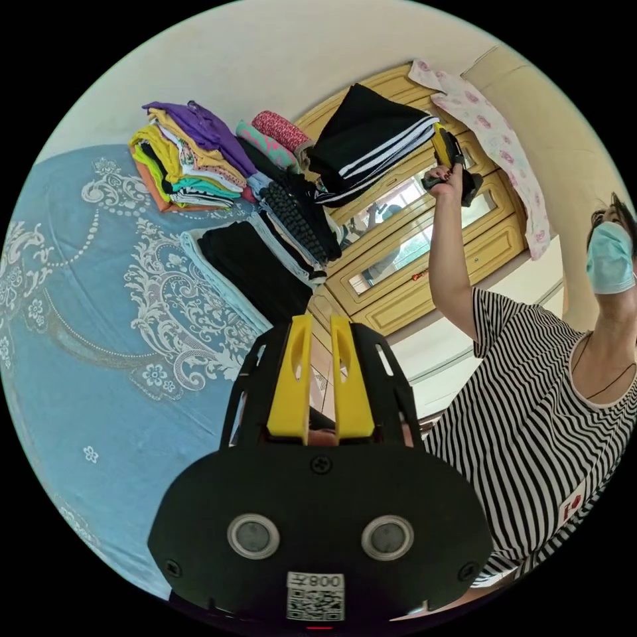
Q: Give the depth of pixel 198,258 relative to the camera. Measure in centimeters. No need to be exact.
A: ~36 centimeters
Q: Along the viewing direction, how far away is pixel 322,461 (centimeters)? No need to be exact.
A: ~5 centimeters
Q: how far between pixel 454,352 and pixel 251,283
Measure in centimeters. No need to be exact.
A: ~197 centimeters
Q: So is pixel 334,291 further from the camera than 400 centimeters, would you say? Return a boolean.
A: false
